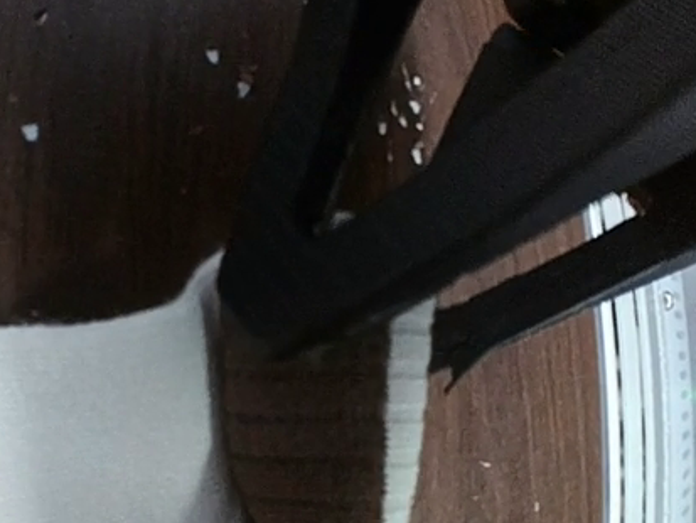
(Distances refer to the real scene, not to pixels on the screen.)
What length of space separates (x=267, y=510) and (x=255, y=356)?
0.077ft

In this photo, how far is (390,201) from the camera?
0.199 feet

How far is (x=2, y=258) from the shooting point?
0.074 m

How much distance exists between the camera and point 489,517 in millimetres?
142

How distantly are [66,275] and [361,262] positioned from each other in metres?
0.049

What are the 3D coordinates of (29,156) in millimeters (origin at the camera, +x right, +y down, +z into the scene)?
(-50, -17, 80)

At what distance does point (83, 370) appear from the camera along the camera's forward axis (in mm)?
78

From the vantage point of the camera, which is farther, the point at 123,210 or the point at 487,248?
the point at 123,210

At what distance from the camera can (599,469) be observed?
193mm

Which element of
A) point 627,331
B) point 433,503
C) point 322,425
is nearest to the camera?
point 322,425

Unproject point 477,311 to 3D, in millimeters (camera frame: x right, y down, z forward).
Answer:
(24, 9, 102)

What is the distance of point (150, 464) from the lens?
0.081 meters

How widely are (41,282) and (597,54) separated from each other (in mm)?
80

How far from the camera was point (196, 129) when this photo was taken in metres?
0.102

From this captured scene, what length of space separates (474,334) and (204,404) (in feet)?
0.159

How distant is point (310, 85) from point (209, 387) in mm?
51

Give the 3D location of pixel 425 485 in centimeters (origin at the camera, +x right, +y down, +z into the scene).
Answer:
(1.9, 5.3, 12.7)

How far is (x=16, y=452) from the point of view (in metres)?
0.068

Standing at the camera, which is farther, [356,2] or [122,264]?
[122,264]

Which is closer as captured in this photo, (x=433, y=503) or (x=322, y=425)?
(x=322, y=425)

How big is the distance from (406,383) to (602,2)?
5.7cm

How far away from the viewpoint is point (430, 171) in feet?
0.190

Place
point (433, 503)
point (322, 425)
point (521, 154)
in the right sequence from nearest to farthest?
point (521, 154), point (322, 425), point (433, 503)
